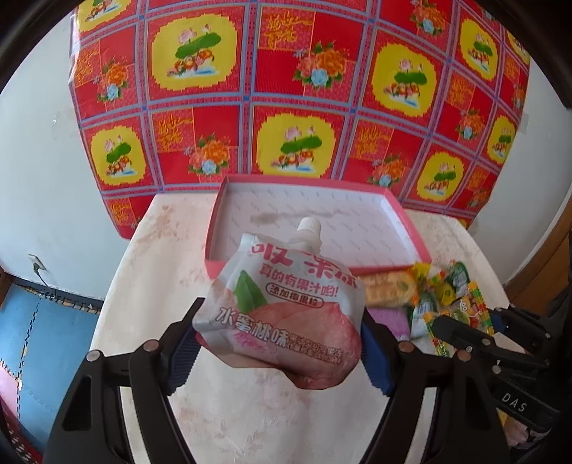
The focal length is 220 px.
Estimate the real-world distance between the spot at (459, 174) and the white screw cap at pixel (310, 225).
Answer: Roughly 40.9 cm in a straight line.
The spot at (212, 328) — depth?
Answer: That's 7.6 cm.
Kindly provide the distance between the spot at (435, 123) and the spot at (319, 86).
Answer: Close to 20.7 cm.
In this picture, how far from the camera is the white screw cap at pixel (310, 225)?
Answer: Roughly 13.8 cm.
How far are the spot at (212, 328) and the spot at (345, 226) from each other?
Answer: That's roughly 26.9 cm.
